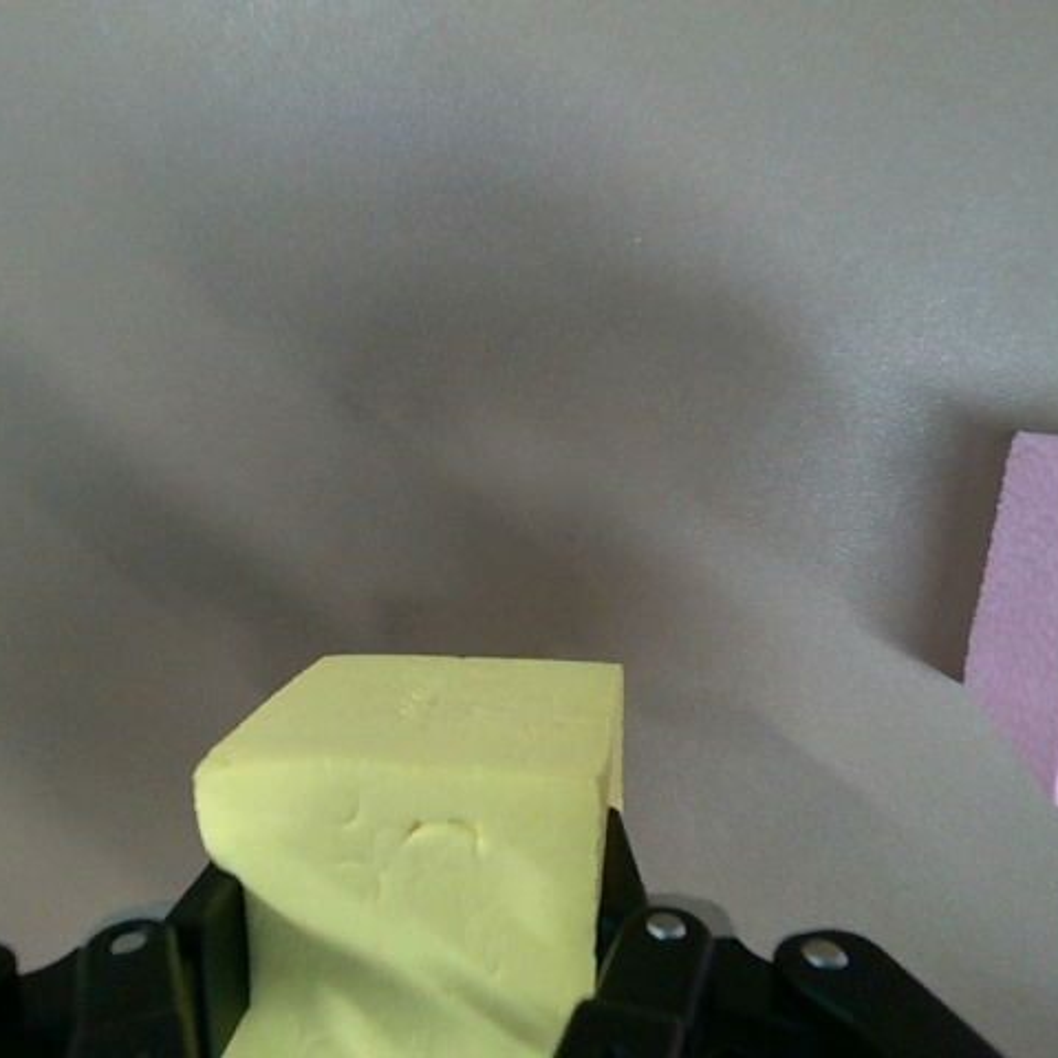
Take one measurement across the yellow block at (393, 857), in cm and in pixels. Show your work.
Physical span ≈ 5.6 cm
Opposite edges: (212, 857), (600, 857)
Span in the image = 600 - 212 = 388 px
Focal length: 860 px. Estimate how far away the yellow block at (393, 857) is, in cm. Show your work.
Depth = focal length * physical span / span in the image = 860 * 5.6 / 388 = 12.4 cm
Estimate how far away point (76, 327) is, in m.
0.236
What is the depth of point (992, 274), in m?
0.178
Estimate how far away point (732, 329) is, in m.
0.193
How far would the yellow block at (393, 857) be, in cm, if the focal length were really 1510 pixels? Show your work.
Depth = focal length * physical span / span in the image = 1510 * 5.6 / 388 = 21.8 cm
